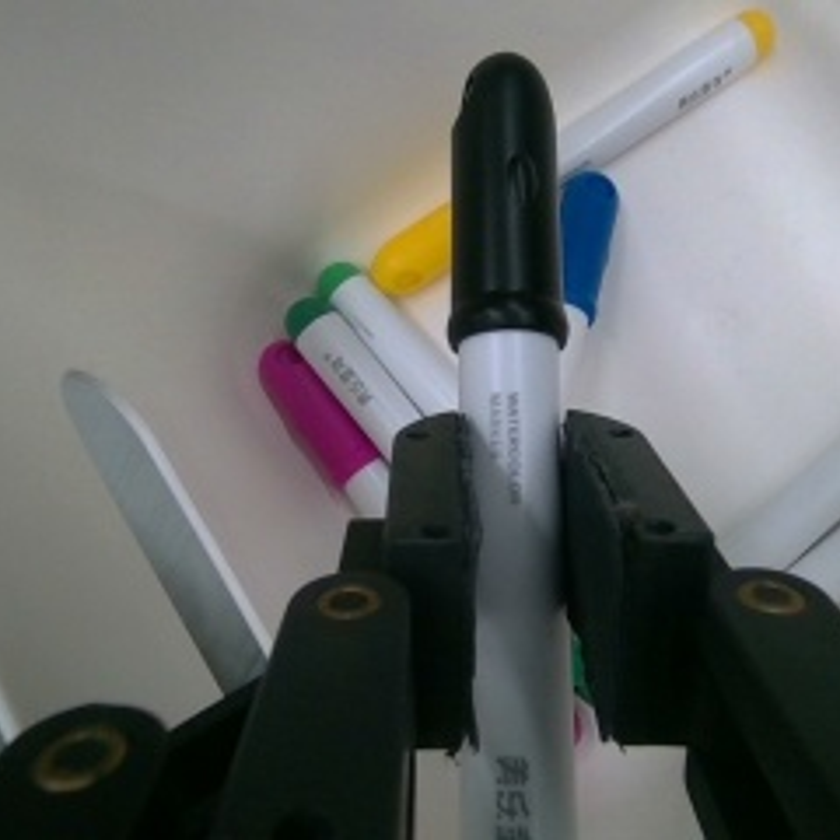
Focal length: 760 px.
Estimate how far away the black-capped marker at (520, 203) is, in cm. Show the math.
Real size ≈ 1.6 cm
Edges: (453, 203), (558, 203)
Apparent size = 558 - 453 = 105 px
Depth = focal length × real size / apparent size = 760 × 1.6 / 105 = 11.6 cm
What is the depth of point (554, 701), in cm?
9.3
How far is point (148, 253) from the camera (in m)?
0.169
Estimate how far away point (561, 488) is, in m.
0.103
